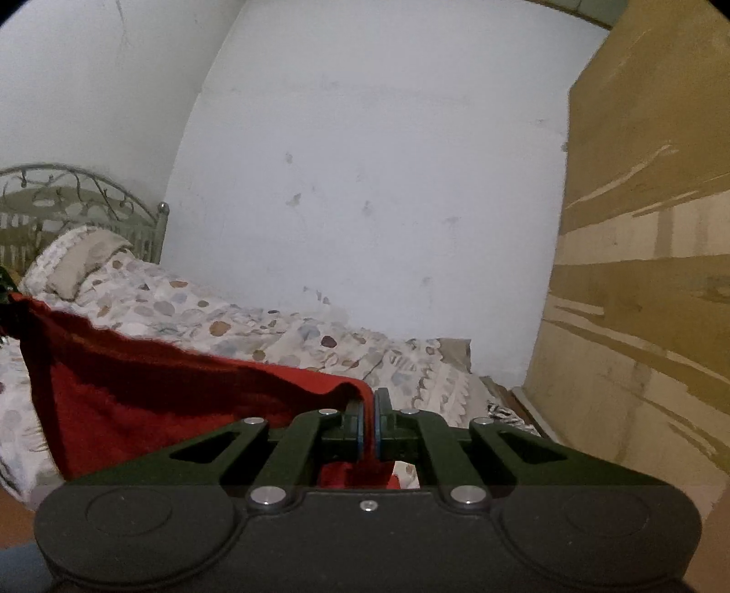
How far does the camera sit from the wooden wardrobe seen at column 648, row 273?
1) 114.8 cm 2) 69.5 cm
2) 69.5 cm

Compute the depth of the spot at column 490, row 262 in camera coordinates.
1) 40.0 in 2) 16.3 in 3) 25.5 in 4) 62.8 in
4) 62.8 in

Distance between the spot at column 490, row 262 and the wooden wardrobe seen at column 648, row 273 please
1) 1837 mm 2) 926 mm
2) 926 mm

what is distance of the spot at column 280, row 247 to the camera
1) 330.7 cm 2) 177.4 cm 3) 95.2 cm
2) 177.4 cm

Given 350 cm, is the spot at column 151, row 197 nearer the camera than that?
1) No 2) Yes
2) Yes

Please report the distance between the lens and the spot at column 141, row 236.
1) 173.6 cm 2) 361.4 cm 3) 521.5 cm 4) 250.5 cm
1) 173.6 cm

